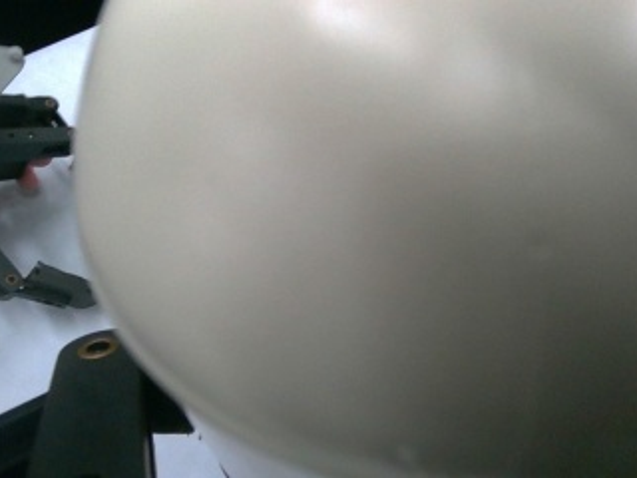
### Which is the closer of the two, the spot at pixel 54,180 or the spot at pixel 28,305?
The spot at pixel 28,305, I think.

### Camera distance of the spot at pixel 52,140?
Close to 0.246 meters.

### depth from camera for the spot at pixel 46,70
About 0.362 meters.

